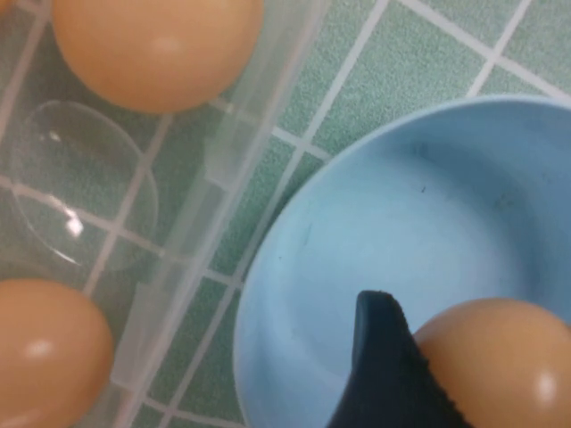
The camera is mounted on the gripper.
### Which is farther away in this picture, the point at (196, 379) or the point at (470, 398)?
the point at (196, 379)

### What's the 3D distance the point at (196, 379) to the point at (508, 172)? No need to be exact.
11 cm

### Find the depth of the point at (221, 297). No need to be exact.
16 cm

